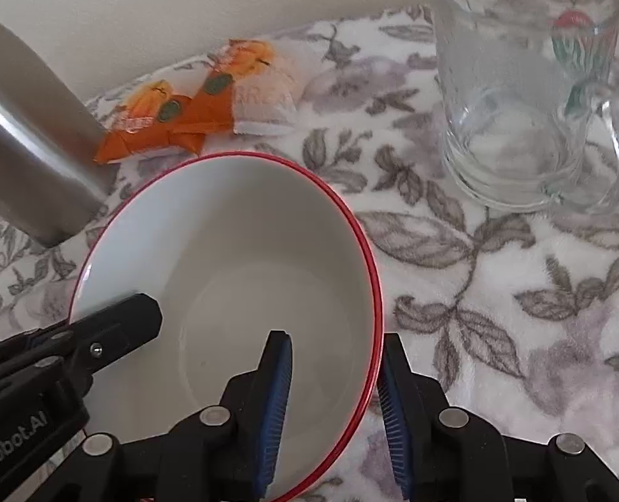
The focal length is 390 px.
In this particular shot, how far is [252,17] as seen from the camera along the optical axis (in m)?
0.347

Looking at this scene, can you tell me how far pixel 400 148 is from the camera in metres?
0.222

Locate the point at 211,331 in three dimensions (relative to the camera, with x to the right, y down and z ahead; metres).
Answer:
(-0.043, 0.035, 0.165)

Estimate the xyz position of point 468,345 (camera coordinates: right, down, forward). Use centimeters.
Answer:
(7.2, 4.4, 16.6)

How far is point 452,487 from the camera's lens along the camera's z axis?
0.063 m

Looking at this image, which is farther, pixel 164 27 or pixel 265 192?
pixel 164 27

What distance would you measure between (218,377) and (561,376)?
15.4cm

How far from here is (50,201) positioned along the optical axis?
267 millimetres

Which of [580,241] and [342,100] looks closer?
[580,241]

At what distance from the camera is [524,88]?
11.9 cm

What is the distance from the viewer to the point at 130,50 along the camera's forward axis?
1.236ft

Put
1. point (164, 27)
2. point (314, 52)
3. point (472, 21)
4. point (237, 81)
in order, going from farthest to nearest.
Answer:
point (164, 27)
point (314, 52)
point (237, 81)
point (472, 21)

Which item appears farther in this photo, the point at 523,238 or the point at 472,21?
the point at 523,238

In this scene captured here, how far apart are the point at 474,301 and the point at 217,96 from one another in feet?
0.675

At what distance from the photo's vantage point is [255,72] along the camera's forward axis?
24.2 centimetres

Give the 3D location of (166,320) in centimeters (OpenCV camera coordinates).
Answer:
(-6.2, 3.0, 16.0)

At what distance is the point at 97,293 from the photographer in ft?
0.454

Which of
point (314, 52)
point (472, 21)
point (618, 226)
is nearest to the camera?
point (472, 21)

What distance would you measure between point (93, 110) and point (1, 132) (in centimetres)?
20.3

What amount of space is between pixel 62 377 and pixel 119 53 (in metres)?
0.429

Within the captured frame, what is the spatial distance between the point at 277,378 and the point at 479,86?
0.129 m

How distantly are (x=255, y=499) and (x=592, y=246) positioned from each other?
18.8 cm

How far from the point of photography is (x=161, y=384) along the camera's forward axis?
0.152m
